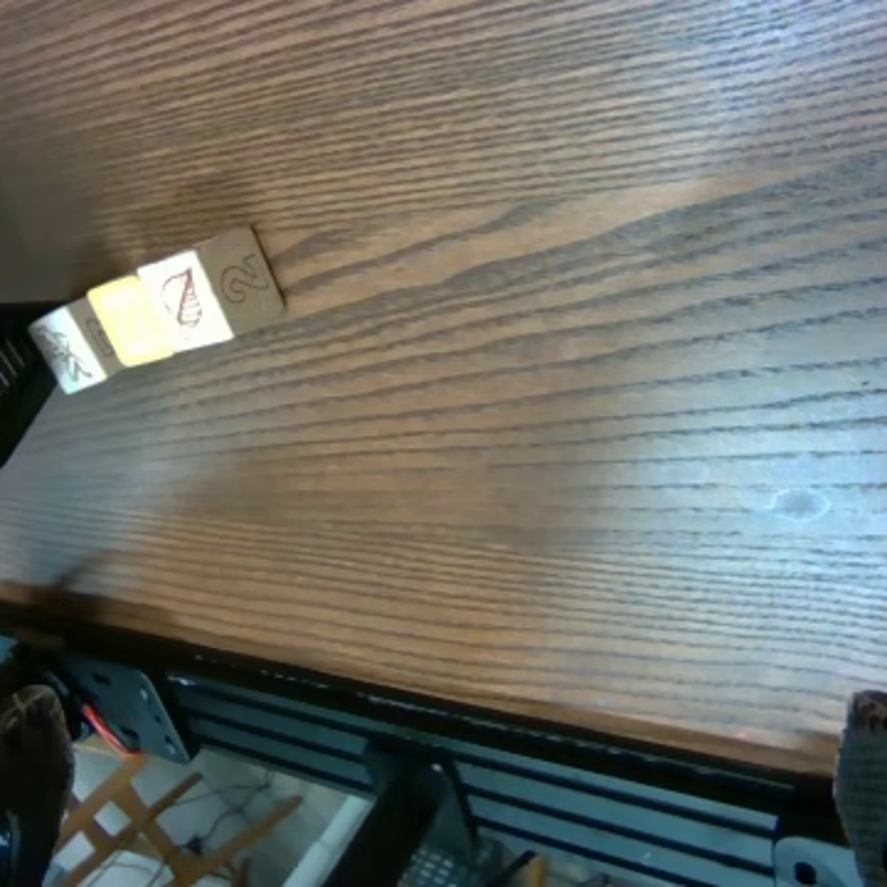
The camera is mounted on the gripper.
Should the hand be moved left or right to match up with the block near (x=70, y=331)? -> The block near (x=70, y=331) is positioned to the gripper's left.
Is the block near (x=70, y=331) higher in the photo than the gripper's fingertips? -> Yes.
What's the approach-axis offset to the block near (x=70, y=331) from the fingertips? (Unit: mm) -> The forward distance from the fingertips along the approach axis to the block near (x=70, y=331) is 212 mm.
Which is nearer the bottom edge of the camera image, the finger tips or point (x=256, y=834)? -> Point (x=256, y=834) is closer to the bottom edge than the finger tips.
